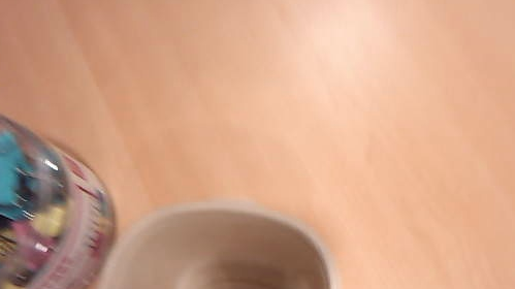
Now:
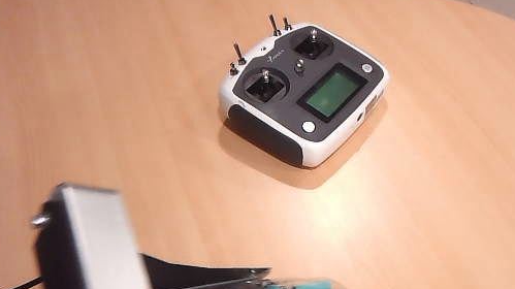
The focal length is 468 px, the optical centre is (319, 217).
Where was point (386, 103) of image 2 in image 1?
out of view
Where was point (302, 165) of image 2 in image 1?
out of view
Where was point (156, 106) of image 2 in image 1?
out of view
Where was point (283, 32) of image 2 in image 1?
out of view
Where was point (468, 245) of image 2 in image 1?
[509, 38]
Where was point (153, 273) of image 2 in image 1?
out of view
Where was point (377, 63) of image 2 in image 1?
out of view
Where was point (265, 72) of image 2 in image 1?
out of view
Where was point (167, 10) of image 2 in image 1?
out of view
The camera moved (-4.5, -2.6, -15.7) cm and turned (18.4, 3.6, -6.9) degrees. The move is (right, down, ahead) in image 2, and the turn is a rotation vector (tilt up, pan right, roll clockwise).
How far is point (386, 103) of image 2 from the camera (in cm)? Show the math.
In image 1: out of view, so can't triangulate
Estimated depth ≈ 58.9 cm
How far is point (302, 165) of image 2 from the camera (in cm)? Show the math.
In image 1: out of view, so can't triangulate
Estimated depth ≈ 52.1 cm
